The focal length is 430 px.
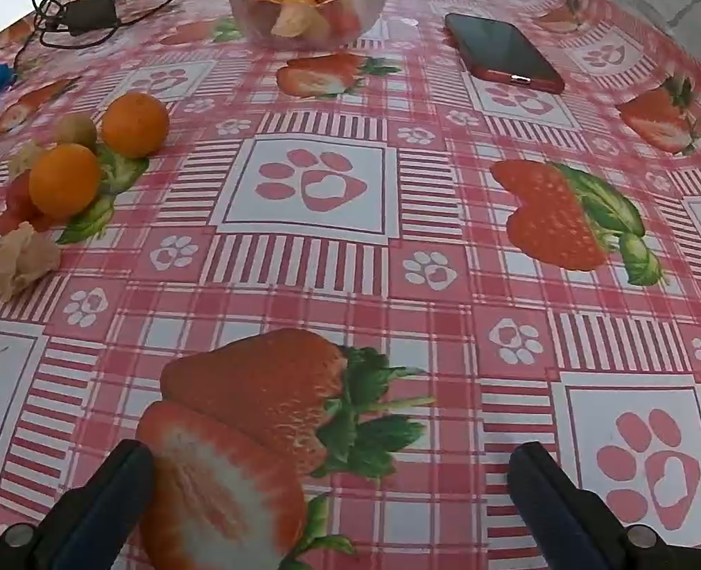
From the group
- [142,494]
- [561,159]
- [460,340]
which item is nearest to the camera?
[142,494]

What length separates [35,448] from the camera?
0.10 metres

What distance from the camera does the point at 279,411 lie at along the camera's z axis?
118mm

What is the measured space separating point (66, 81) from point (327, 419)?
0.37 m

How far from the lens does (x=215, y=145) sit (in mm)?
202

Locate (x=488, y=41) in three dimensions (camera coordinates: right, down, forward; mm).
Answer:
(120, -212, 313)

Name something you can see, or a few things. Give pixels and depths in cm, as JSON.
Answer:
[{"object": "dark phone", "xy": [503, 53], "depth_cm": 29.5}]

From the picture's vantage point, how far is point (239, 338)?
0.435 ft

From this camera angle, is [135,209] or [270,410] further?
[135,209]

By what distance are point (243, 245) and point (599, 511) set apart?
0.14m

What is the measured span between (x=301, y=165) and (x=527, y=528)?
0.17 m

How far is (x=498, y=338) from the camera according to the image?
137 millimetres

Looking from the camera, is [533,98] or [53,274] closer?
[53,274]

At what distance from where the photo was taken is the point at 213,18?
1.201ft

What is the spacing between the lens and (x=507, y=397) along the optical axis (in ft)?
0.41

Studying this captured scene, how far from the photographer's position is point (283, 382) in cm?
12.4

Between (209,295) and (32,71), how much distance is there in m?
0.42

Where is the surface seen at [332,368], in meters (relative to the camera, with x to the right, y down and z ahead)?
(-0.005, 0.025, 0.128)
